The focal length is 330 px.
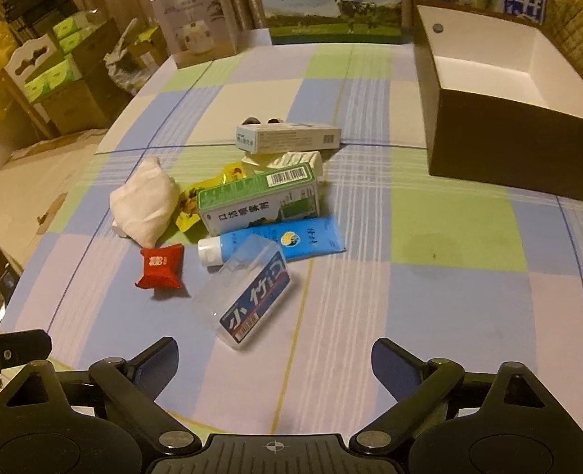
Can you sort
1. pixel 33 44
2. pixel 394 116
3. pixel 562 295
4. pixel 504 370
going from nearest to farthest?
pixel 504 370 < pixel 562 295 < pixel 394 116 < pixel 33 44

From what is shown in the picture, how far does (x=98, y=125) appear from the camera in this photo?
1.137 m

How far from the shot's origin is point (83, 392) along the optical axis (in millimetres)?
71

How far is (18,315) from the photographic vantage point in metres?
0.332

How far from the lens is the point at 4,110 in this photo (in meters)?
1.026

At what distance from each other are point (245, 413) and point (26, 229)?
1.064 m

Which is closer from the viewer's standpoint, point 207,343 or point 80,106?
point 207,343

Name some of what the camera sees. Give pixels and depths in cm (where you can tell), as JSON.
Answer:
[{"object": "white appliance box", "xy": [197, 17], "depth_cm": 55.0}, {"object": "checked tablecloth", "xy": [455, 265], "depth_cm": 29.5}, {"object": "open brown box", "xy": [513, 129], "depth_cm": 27.7}, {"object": "clear case", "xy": [246, 296]}]

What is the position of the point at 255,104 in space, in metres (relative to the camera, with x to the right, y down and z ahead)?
(-0.055, -0.211, 0.505)

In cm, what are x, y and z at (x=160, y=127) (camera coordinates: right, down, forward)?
(-21.8, -18.9, 51.9)

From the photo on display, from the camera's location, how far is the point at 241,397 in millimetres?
252

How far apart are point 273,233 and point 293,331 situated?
0.100 meters

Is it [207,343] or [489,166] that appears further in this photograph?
[489,166]

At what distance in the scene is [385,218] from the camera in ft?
1.117

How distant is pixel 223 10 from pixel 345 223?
1.696 ft

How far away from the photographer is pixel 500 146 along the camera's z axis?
30.1cm

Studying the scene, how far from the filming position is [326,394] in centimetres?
24.4

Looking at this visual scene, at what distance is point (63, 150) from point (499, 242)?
142.5 cm
